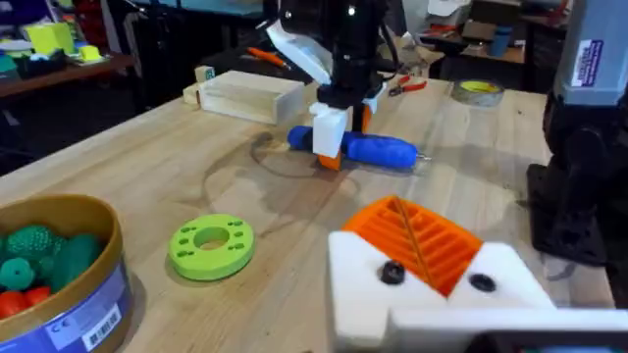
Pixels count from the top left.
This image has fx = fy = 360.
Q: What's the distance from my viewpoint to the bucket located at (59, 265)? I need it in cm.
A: 28.0
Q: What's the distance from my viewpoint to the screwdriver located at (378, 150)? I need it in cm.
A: 52.8
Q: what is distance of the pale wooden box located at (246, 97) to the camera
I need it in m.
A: 0.698
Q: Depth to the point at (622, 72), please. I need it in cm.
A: 32.8
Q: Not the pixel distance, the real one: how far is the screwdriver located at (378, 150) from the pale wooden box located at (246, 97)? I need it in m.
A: 0.306
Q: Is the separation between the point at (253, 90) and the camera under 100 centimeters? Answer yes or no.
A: yes
